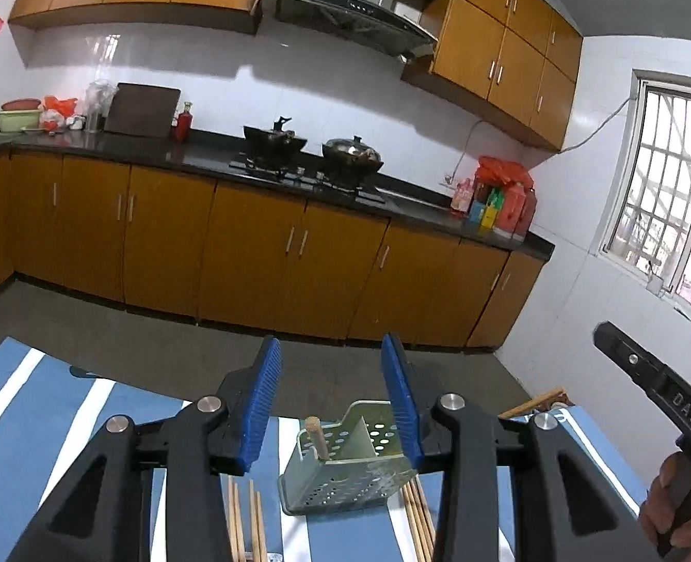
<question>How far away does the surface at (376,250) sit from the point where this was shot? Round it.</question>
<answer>147 centimeters</answer>
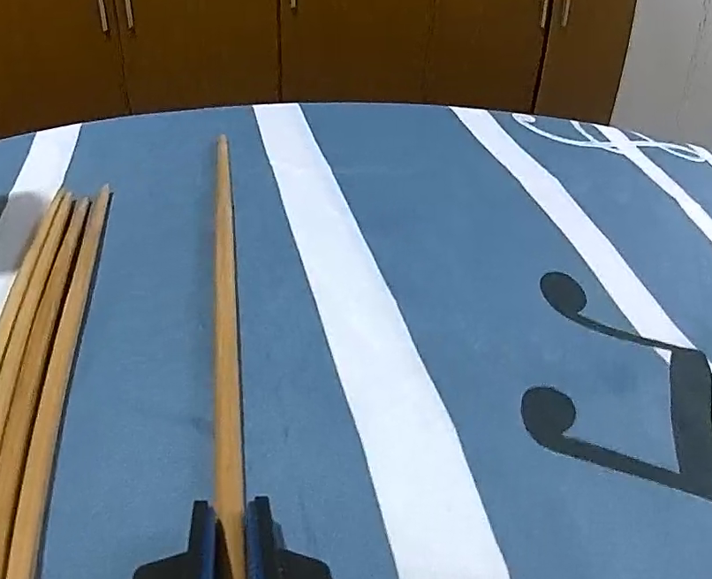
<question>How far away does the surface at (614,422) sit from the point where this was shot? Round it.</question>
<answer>17 centimeters</answer>
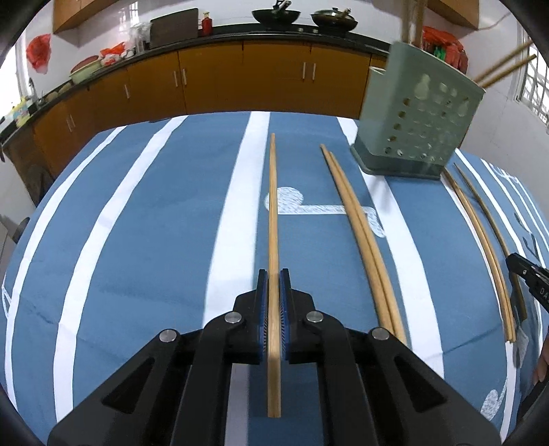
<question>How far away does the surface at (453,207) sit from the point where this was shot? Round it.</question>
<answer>19 centimeters</answer>
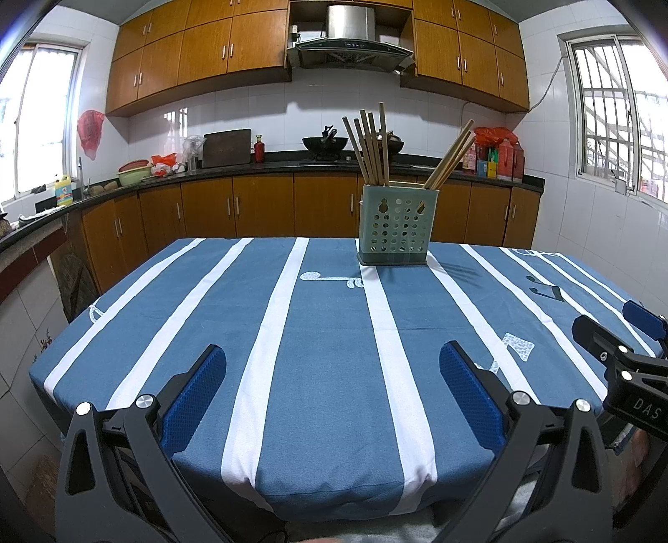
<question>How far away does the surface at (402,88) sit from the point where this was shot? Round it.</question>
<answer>170 centimeters</answer>
